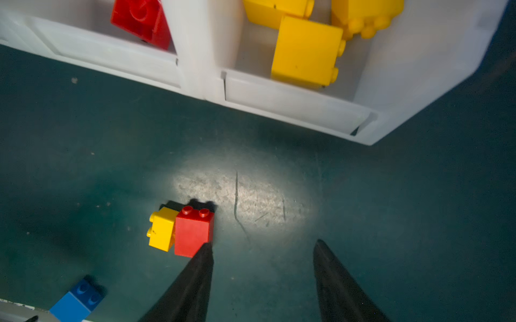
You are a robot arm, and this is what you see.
The left/right displacement of the red lego at (192,234) relative to the tool tip is 0.059 metres to the left.
To be level with the red lego at (192,234), the gripper must still advance 0.056 metres.
